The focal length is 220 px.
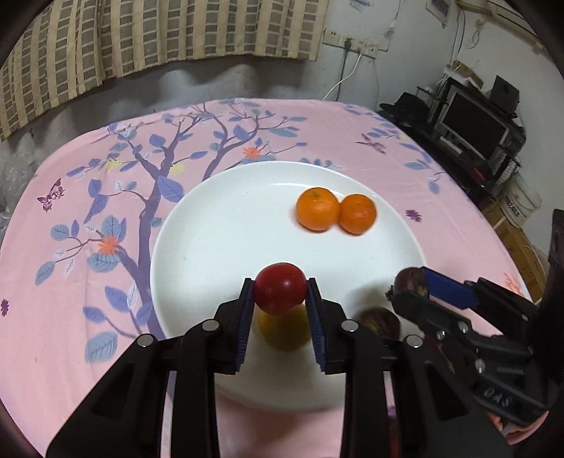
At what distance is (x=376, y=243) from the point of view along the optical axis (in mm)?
227

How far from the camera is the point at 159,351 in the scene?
0.212 feet

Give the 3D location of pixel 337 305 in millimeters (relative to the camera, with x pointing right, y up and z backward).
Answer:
(27, -34, -92)

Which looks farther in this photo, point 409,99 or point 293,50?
point 409,99

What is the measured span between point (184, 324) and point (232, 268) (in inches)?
2.71

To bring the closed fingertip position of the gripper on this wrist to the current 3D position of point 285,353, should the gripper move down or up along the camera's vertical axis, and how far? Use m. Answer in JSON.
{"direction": "down", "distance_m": 0.058}

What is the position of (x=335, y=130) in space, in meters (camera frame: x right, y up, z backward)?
(0.116, 0.207, -0.400)

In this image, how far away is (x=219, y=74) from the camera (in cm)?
66.6

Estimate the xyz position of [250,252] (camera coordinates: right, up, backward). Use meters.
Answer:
(-0.027, -0.019, -0.203)

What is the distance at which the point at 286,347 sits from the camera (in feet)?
0.431

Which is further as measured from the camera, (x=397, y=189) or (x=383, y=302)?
(x=397, y=189)

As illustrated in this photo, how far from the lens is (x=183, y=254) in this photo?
18.0 cm

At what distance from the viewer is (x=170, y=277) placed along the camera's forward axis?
15.7 cm

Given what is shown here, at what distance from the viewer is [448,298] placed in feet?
0.395

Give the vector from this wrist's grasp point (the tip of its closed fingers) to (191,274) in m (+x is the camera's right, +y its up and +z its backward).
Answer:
(-0.075, -0.002, -0.045)

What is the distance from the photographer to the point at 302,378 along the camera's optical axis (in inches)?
5.30

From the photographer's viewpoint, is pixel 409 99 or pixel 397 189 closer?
pixel 397 189

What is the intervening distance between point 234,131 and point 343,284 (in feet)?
0.944

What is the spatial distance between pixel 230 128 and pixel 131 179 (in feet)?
0.599

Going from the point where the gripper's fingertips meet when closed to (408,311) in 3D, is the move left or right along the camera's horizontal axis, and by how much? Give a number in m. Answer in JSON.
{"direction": "right", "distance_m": 0.078}

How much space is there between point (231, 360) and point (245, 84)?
952 mm

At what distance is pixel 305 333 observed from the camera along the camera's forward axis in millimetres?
134

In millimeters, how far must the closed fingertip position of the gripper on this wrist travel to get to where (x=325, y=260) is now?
90

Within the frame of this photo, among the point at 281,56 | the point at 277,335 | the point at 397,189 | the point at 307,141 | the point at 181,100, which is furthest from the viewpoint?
the point at 181,100

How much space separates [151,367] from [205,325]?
0.029 meters

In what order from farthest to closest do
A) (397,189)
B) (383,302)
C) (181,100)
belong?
(181,100), (397,189), (383,302)

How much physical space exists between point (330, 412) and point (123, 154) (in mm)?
421
